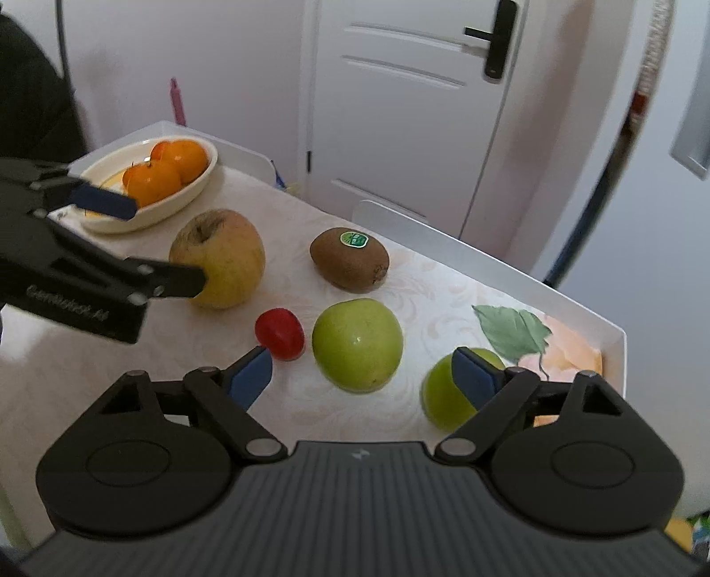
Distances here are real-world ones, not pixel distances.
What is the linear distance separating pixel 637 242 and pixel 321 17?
1.300 meters

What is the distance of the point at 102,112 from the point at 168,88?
0.228 meters

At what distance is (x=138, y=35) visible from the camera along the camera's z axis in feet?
1.840

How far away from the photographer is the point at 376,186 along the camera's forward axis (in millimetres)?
1346

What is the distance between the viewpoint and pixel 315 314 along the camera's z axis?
0.241m

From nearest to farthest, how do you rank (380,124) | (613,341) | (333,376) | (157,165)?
(333,376) → (613,341) → (157,165) → (380,124)

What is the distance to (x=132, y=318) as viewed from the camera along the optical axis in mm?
96

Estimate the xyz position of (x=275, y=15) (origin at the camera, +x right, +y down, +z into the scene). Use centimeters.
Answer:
(-30.9, -94.6, 91.0)

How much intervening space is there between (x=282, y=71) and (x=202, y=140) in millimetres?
982

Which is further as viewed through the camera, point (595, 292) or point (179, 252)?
point (595, 292)

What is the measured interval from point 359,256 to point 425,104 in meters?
0.993

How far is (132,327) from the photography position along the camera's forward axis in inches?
3.80

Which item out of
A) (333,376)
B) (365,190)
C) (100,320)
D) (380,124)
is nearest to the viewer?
(100,320)

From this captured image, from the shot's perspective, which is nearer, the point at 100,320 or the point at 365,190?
the point at 100,320

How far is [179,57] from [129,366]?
0.971 m

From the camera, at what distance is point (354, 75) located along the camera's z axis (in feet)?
3.596

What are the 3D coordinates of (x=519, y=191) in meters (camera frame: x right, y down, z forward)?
(0.547, -0.278, 1.015)

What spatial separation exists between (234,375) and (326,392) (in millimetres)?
108

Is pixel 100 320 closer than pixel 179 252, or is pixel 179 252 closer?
pixel 100 320

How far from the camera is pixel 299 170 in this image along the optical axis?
150.5 cm

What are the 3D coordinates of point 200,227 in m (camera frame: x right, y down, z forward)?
(-0.111, -0.031, 0.210)

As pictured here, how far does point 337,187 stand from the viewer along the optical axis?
146.5cm

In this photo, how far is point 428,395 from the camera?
0.610 feet
